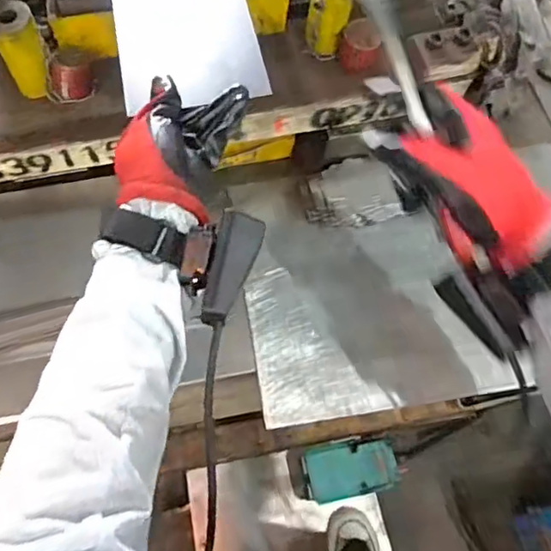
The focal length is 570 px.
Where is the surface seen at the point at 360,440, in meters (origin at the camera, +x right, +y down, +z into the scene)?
(0.169, 0.325, 1.325)

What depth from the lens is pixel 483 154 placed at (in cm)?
38.5

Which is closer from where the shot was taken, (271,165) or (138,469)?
(138,469)

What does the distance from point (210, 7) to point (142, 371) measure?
1.082ft

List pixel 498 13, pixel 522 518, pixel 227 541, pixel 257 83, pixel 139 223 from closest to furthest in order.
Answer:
1. pixel 139 223
2. pixel 257 83
3. pixel 498 13
4. pixel 227 541
5. pixel 522 518

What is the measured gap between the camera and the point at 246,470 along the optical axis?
135.0 cm

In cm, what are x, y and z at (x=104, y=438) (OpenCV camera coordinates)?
(-9.2, 8.2, 31.9)

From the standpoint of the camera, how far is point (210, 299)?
0.354m

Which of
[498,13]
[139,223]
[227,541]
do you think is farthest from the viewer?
[227,541]

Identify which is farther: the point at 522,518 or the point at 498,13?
the point at 522,518

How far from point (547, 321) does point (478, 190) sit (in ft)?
0.304

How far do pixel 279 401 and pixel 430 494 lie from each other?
3.576 ft

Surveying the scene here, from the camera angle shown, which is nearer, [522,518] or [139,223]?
[139,223]

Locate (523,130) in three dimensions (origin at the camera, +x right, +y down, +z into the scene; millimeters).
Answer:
(306, -188, 719)

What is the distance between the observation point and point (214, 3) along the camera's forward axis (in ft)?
1.586

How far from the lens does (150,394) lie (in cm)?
34.4

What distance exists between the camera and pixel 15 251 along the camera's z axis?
588 millimetres

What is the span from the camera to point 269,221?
659mm

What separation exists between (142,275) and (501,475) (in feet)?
4.541

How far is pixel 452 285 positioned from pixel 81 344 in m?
0.255

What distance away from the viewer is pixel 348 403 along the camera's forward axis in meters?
0.600

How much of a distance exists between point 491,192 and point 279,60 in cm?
28.2

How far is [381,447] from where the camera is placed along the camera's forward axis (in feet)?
4.378
